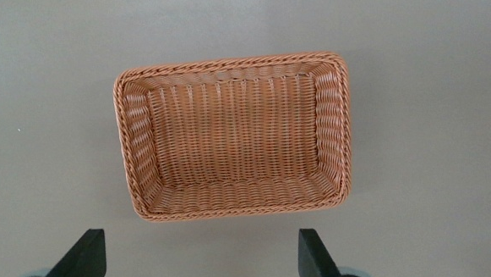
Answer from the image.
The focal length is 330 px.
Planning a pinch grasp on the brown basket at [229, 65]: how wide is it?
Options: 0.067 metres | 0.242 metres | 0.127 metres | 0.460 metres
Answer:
0.242 metres
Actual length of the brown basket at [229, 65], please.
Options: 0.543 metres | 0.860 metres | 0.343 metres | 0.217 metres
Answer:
0.343 metres
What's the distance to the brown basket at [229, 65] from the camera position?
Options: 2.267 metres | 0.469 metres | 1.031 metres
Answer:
0.469 metres
